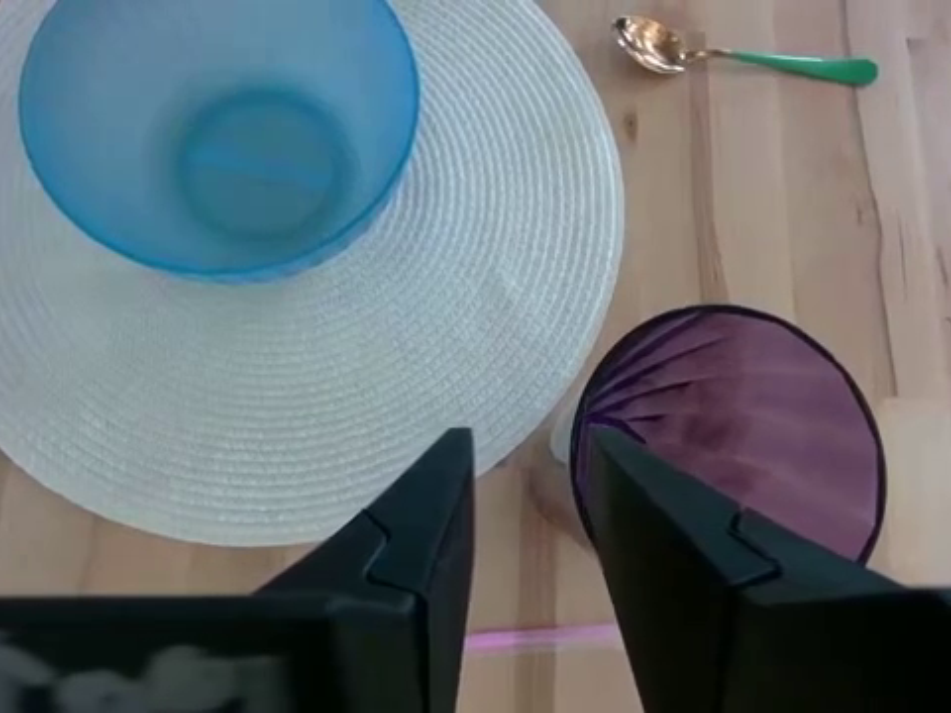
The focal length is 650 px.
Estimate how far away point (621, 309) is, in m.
0.348
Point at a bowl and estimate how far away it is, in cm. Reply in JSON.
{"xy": [220, 109], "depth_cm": 34.8}
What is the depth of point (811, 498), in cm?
18.8
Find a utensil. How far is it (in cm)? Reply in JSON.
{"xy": [656, 48], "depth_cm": 37.1}
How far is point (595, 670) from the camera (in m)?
0.308
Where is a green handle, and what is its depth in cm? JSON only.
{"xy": [854, 72], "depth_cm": 39.2}
